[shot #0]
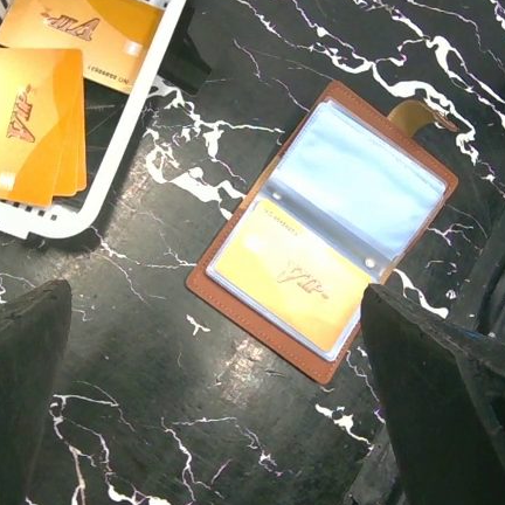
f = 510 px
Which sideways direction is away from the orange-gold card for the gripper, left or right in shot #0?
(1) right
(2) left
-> (1) right
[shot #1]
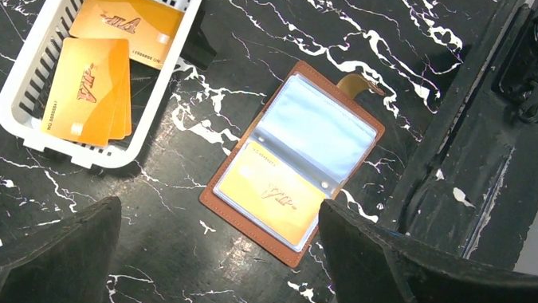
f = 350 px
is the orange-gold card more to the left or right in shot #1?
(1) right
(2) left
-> (2) left
